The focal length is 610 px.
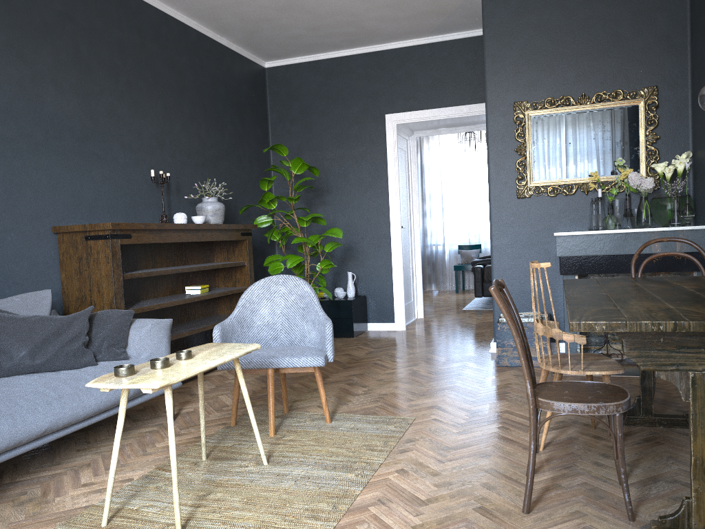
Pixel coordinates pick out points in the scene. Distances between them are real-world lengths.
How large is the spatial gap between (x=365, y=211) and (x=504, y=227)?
1922 mm

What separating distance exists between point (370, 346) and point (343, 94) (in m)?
2.77

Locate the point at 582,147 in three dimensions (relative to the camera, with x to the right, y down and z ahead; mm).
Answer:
(1790, -986, 4760)

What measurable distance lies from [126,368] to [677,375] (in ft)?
6.02

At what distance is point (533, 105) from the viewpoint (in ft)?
15.9

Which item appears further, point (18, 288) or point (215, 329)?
point (18, 288)

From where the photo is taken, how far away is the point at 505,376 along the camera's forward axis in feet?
13.8

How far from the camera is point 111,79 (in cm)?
442

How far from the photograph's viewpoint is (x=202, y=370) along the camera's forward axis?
2.29 m

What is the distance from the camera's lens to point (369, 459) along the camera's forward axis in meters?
2.75

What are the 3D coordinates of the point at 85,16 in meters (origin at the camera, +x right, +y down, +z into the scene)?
(-1.83, -1.77, 4.19)

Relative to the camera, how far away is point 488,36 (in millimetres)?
4941

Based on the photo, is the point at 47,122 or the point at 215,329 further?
the point at 47,122

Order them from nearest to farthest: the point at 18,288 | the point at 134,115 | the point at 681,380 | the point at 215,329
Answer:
the point at 681,380 → the point at 215,329 → the point at 18,288 → the point at 134,115

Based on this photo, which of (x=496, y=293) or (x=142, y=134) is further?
(x=142, y=134)

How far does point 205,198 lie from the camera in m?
5.11

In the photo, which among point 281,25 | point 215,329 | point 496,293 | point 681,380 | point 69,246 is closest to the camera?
point 681,380

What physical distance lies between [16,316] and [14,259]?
73cm

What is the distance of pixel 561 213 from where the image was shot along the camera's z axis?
15.9 feet

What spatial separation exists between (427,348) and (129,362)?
286cm

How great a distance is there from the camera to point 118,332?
130 inches

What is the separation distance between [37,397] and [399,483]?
5.24ft

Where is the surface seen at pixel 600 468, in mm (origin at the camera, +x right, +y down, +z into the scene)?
(1029, 803, 2531)
